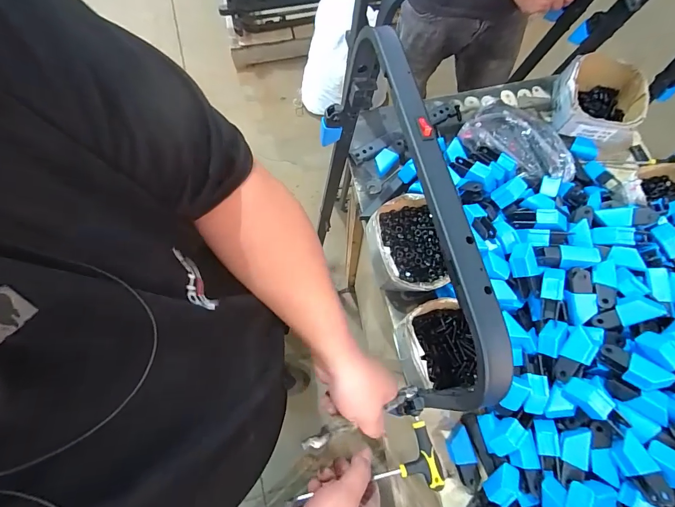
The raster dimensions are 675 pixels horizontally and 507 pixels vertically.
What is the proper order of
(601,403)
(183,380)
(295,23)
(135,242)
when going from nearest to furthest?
(135,242), (183,380), (601,403), (295,23)

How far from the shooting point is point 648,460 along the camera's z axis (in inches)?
18.71

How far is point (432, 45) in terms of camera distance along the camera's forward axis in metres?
1.00

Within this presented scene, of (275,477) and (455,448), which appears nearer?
(455,448)

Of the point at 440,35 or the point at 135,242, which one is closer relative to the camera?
the point at 135,242

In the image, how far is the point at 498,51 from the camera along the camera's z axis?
41.92 inches

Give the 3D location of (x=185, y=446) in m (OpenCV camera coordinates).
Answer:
(-0.103, 0.132, 0.243)

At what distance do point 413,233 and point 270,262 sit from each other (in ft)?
1.25

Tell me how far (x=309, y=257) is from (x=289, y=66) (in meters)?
1.77

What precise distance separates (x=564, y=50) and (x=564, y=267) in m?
0.56

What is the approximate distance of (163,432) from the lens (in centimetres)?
23.3

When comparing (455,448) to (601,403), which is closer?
(601,403)

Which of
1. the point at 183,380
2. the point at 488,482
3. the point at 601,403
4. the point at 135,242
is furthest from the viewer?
the point at 488,482

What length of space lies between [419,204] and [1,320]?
60.8 cm

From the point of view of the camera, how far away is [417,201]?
2.145 feet

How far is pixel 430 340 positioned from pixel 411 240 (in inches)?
7.11

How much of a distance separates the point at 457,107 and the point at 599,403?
2.023 feet

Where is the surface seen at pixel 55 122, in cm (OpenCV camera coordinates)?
(-13.5, -6.3, 17.2)

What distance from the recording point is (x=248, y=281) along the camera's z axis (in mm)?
356

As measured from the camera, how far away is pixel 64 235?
0.567 feet

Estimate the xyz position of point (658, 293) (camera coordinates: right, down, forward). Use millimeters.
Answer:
(506, 63, 563)

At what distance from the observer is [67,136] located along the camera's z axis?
17.8cm

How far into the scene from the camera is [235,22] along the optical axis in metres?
1.73
